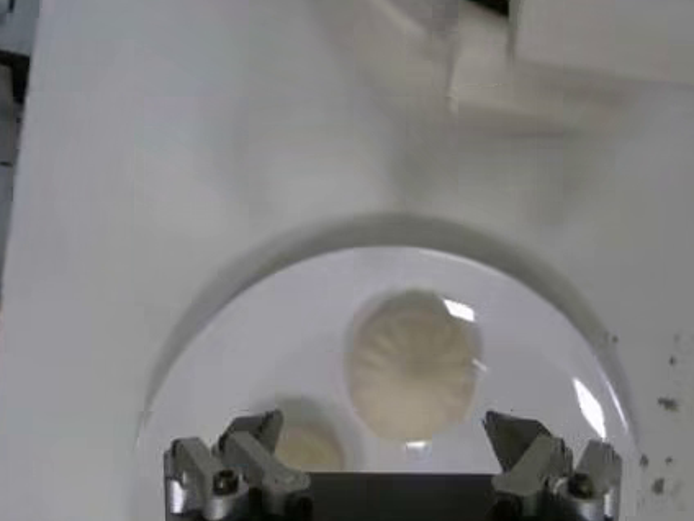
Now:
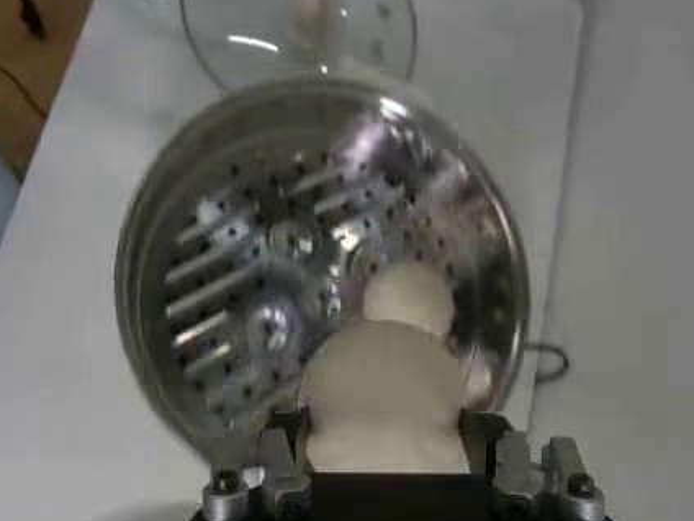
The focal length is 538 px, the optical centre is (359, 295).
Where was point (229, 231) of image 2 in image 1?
out of view
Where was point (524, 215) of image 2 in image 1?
out of view
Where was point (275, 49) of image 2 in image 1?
out of view
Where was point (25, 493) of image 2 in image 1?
[159, 214]
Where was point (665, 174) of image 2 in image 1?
out of view
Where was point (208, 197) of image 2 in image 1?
out of view
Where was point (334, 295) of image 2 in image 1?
out of view
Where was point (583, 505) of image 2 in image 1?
on the gripper
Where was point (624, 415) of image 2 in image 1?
out of view
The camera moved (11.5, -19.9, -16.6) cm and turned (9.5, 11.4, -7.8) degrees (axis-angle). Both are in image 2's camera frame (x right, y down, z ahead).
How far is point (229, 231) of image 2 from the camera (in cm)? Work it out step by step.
Same point in image 1: out of view, so can't triangulate
Estimated depth: about 42.5 cm
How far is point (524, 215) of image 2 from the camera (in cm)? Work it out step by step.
Same point in image 1: out of view, so can't triangulate
Estimated depth: about 67.4 cm
